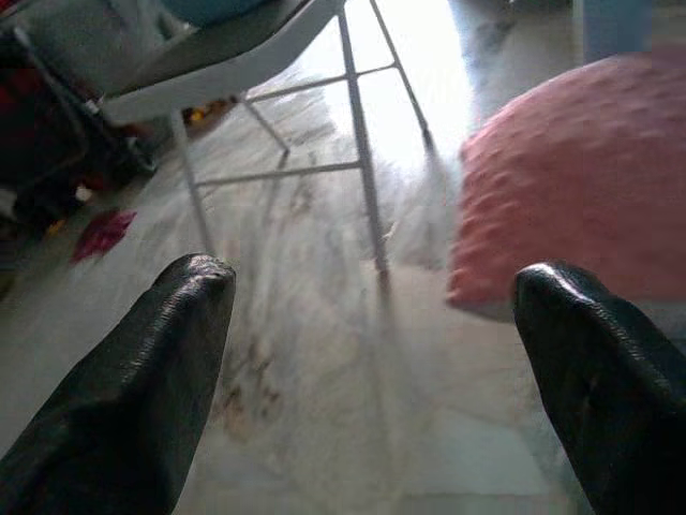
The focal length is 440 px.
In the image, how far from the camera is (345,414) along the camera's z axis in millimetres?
659

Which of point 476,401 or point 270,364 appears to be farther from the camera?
point 270,364

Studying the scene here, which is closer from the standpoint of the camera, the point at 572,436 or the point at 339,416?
the point at 572,436

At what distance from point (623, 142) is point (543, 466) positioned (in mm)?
410

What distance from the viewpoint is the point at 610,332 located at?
68mm

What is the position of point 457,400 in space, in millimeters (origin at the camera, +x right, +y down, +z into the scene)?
(150, 194, 595)

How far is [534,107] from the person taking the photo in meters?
0.32

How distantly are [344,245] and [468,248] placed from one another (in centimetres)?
60.8

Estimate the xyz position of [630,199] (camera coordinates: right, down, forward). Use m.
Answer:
(0.160, -0.034, 0.246)

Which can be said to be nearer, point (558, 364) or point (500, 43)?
point (558, 364)

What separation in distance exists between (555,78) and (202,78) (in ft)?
1.38

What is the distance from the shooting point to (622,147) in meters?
0.26

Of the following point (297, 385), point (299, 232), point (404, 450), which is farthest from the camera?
point (299, 232)

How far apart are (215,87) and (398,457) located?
1.767ft

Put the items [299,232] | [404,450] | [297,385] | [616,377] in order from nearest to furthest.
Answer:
[616,377] → [404,450] → [297,385] → [299,232]

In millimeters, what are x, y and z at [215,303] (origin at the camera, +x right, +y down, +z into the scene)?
(-27, 9, 89)

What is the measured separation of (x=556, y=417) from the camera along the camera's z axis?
8.3 cm

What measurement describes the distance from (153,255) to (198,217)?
26.4 cm

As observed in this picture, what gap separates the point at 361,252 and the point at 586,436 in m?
0.78

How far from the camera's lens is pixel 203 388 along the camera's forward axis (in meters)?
0.08

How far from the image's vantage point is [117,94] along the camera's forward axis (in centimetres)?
65.6

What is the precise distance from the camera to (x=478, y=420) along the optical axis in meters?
0.57

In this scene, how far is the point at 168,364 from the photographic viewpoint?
6.5 centimetres
